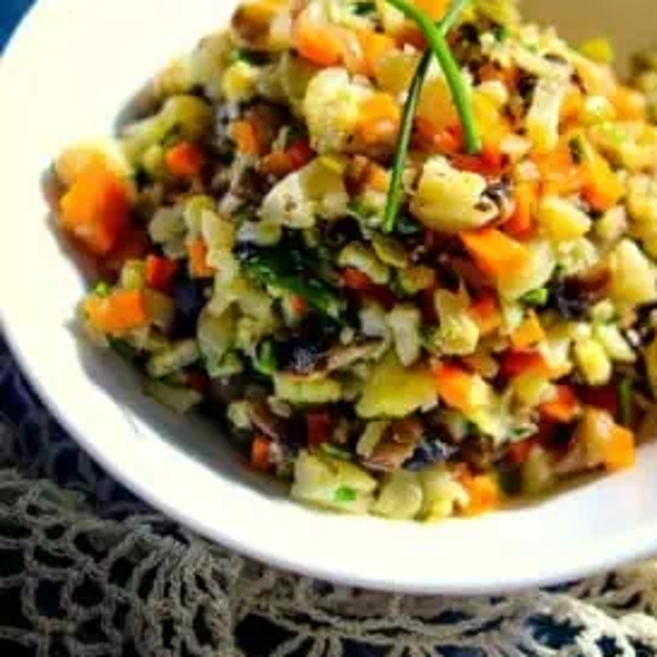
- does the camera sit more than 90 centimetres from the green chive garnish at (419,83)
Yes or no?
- No.
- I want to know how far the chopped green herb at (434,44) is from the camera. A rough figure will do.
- Approximately 51 centimetres.
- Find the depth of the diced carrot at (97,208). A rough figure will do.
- Approximately 55 centimetres.
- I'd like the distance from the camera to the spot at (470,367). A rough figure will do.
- Approximately 52 centimetres.
